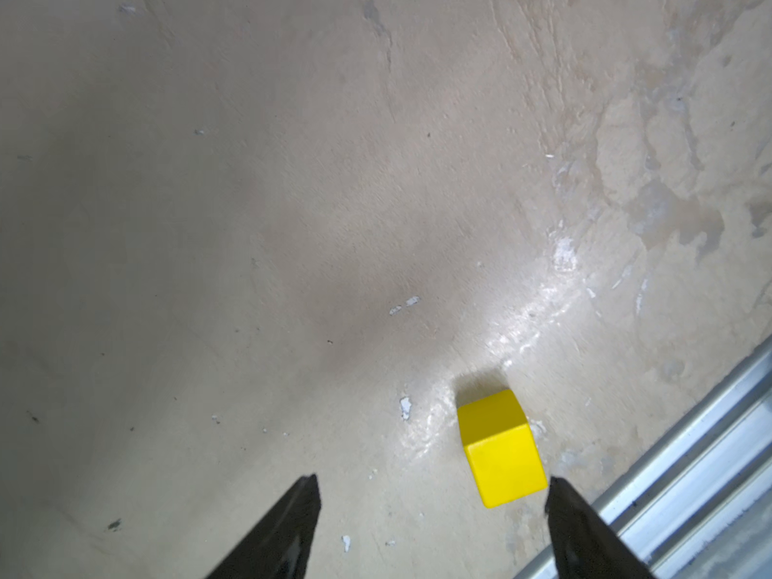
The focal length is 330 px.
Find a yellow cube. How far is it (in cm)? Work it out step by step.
Location: (497, 440)
Opposite edges: (468, 459), (532, 436)
Apparent size = sqrt((532 - 468)^2 + (459 - 436)^2) = 68 px
True size: about 2.9 cm
Distance = focal length * true size / apparent size = 330 * 2.9 / 68 = 14.1 cm
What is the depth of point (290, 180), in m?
0.149
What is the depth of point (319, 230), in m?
0.153
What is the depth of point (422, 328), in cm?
16.1
